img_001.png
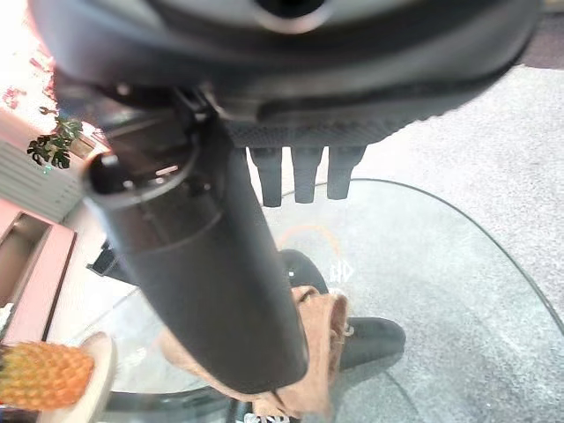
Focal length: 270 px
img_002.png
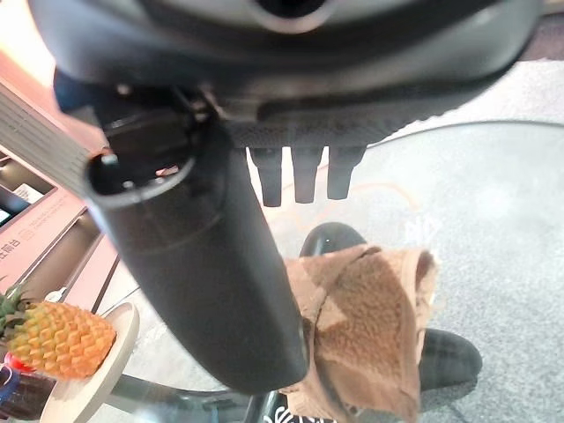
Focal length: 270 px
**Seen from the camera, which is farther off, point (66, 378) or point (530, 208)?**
point (530, 208)

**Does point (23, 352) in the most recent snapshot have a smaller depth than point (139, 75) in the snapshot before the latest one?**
no

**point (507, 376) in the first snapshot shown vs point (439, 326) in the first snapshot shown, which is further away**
point (439, 326) in the first snapshot shown

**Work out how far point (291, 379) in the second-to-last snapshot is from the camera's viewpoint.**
11.2 cm

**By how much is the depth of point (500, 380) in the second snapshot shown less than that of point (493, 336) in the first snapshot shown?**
7.3 cm

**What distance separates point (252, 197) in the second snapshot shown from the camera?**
7.7 cm

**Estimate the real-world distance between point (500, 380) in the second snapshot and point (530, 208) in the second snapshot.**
32.8 cm

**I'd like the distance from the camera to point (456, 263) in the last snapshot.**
52.3 cm

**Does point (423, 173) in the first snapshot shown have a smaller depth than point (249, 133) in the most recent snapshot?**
no

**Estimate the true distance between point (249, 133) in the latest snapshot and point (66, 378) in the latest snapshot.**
46.4 cm

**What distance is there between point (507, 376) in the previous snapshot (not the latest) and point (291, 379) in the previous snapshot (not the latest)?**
49.3 cm

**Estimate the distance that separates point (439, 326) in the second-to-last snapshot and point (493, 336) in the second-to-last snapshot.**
8.0 cm

